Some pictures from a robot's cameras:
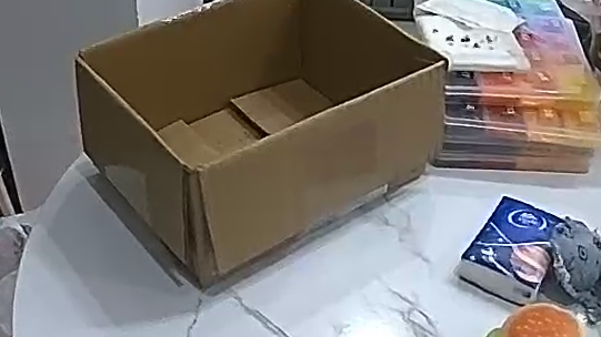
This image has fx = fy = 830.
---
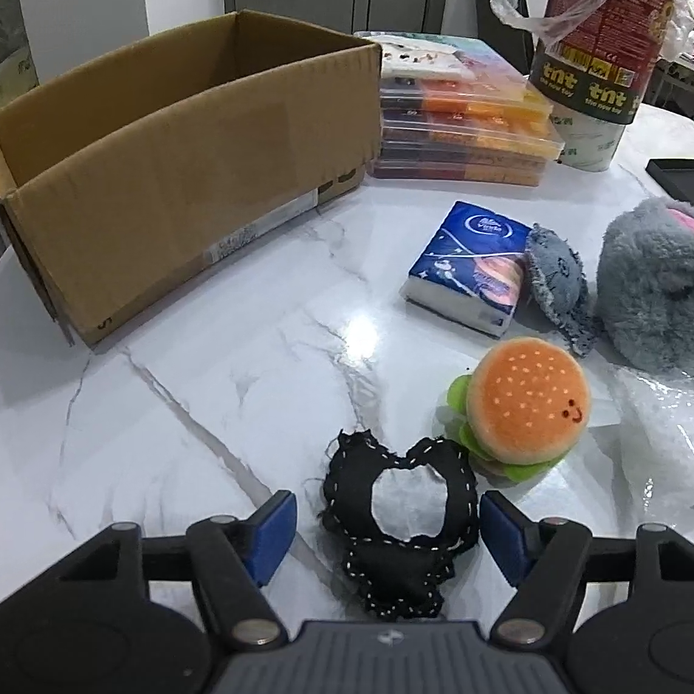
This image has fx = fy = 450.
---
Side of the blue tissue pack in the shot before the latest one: right.
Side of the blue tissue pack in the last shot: right.
